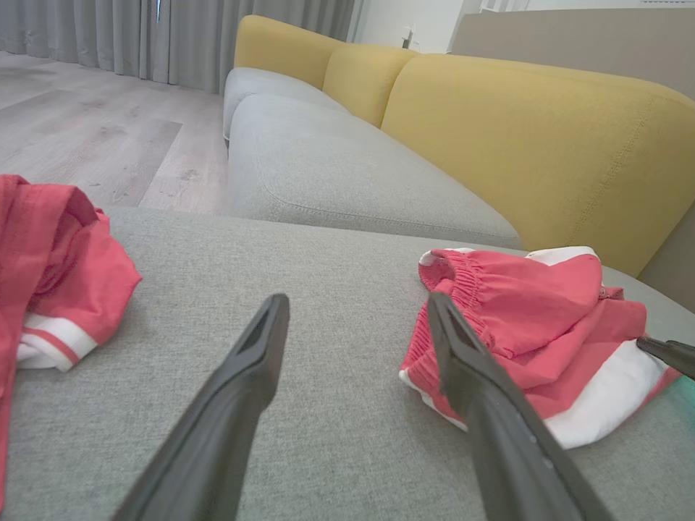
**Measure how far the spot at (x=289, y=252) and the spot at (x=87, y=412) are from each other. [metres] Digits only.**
0.190

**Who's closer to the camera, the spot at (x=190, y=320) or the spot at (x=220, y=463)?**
spot at (x=220, y=463)

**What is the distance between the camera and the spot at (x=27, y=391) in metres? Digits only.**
0.145

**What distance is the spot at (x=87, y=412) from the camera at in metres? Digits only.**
0.144

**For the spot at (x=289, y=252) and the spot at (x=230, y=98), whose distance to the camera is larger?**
spot at (x=230, y=98)

